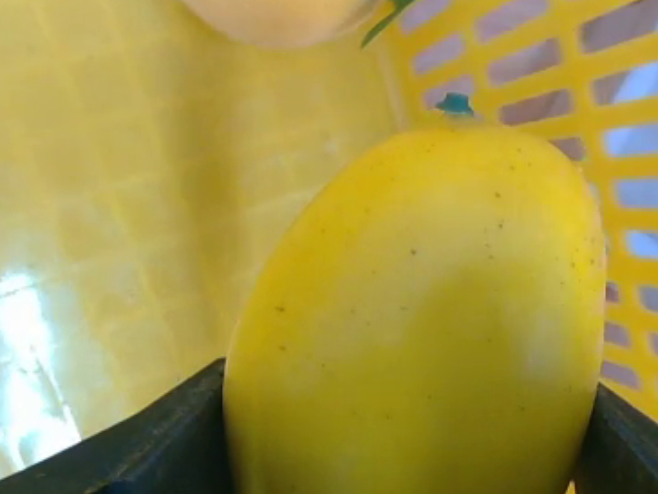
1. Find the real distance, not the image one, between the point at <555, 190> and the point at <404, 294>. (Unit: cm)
Looks like 3.1 cm.
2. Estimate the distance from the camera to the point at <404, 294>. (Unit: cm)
I'd say 10.2 cm.
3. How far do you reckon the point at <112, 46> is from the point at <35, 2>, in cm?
~2.8 cm
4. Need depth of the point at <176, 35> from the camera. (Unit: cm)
It's about 27.4 cm away.
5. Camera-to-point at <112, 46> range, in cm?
Estimated at 27.0 cm.
